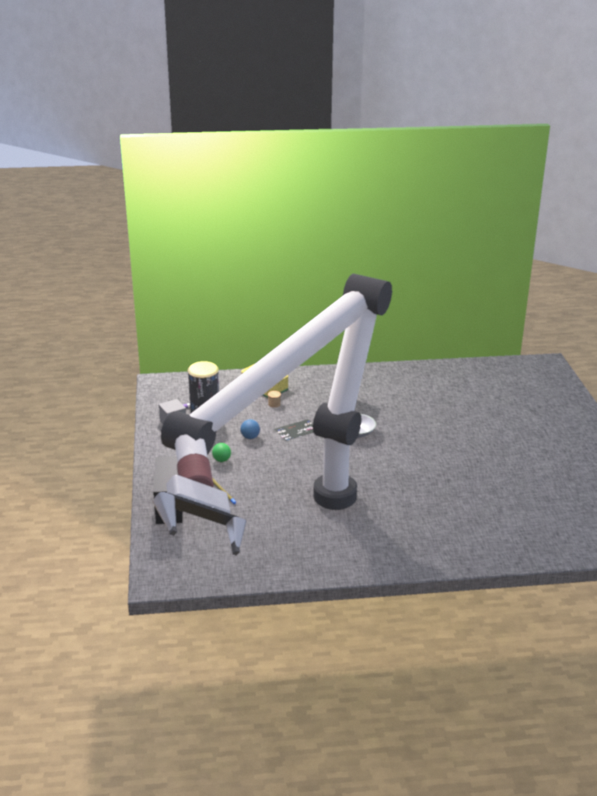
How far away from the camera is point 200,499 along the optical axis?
162.7 cm

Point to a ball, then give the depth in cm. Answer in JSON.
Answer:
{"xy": [221, 452], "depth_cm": 209.7}

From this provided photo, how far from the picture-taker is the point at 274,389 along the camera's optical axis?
234.1 cm

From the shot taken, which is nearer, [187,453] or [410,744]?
[187,453]

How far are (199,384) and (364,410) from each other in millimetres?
379

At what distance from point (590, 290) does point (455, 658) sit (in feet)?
8.57

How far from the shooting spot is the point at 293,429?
223.2 centimetres

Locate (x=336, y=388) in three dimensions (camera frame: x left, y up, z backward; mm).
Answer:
(-70, 18, -1904)

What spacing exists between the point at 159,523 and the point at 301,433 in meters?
0.42

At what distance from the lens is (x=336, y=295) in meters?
2.74

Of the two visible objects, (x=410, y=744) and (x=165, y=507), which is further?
(x=410, y=744)

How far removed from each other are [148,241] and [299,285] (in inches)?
16.23

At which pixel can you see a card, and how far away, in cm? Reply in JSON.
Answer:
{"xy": [295, 430], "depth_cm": 222.9}

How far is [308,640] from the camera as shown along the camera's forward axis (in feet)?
9.37

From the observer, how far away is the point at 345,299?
186.5 centimetres

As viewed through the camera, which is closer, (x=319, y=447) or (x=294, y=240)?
(x=319, y=447)

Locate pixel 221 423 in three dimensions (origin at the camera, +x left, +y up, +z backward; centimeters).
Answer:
(13.1, -4.3, -176.3)

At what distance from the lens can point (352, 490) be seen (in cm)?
198.0

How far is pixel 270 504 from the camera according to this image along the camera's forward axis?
2.00 m
